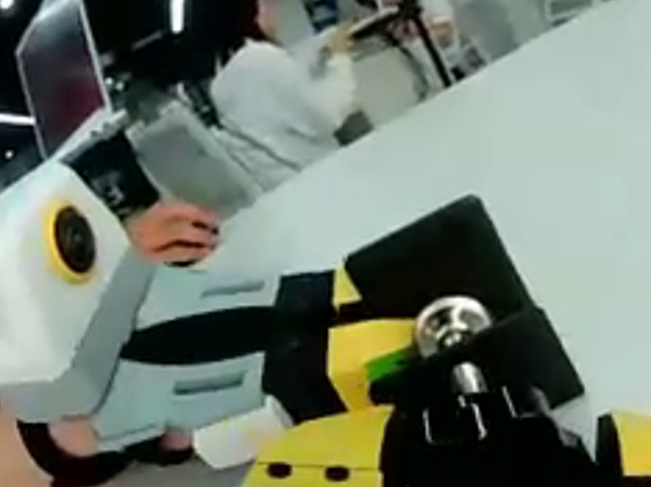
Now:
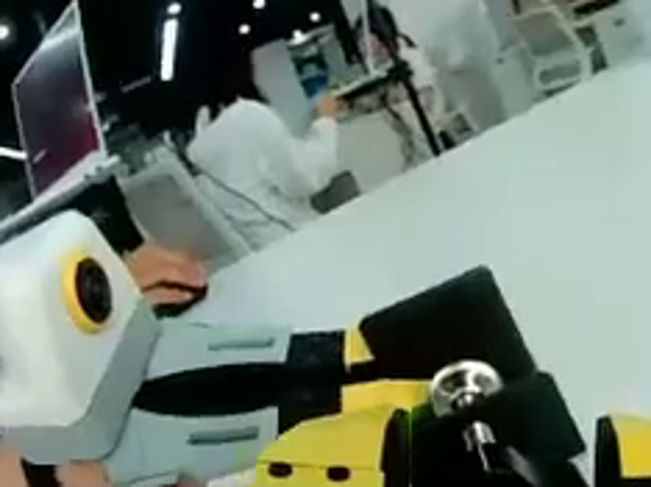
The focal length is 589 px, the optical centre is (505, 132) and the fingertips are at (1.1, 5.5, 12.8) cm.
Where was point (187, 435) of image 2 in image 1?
[173, 384]
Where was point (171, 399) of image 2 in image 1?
[159, 349]
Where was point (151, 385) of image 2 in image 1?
[140, 335]
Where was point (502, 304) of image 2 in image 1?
[492, 233]
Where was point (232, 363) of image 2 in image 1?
[221, 308]
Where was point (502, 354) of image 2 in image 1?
[491, 287]
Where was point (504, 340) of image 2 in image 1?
[494, 272]
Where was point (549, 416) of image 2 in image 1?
[542, 356]
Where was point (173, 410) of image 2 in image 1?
[161, 360]
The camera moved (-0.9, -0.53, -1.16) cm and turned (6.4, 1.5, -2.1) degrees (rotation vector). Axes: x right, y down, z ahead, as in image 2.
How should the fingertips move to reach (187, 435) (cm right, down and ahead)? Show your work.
Match in image 1: (173, 384)
Lens distortion: large, but it mostly cancels out here
Corrected for the turn = (173, 384) rotated by (-6.4, -1.5, 2.1) degrees = (122, 457)
Parallax in x = 122 - 187 = -65 px
Pixels from centre = 122 - 505 = -383 px
Depth = (focal length * move right - pixels from centre * move ahead) / parallax = (589 * (-0.9) - (-383) * (-1.16)) / (-65) = (-530.1 - 444.28) / (-65) = -974.38 / (-65) = 15.0 cm
Right of the camera: about -10.2 cm
Down from the camera: about 9.7 cm
Offset = (right, down, depth) - fingertips = (-10.2, 9.7, 15.0) - (1.1, 5.5, 12.8) = (-11.3, 4.2, 2.2) cm
Between the fingers? no
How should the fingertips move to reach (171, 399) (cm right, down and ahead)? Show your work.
Match in image 1: (159, 349)
Lens distortion: large, but it mostly cancels out here
Corrected for the turn = (159, 349) rotated by (-6.4, -1.5, 2.1) degrees = (111, 417)
Parallax in x = 111 - 171 = -60 px
Pixels from centre = 111 - 505 = -394 px
Depth = (focal length * move right - pixels from centre * move ahead) / parallax = (589 * (-0.9) - (-394) * (-1.16)) / (-60) = (-530.1 - 457.04) / (-60) = -987.14 / (-60) = 16.5 cm
Right of the camera: about -11.7 cm
Down from the camera: about 9.3 cm
Offset = (right, down, depth) - fingertips = (-11.7, 9.3, 16.5) - (1.1, 5.5, 12.8) = (-12.8, 3.8, 3.7) cm
Between the fingers? no
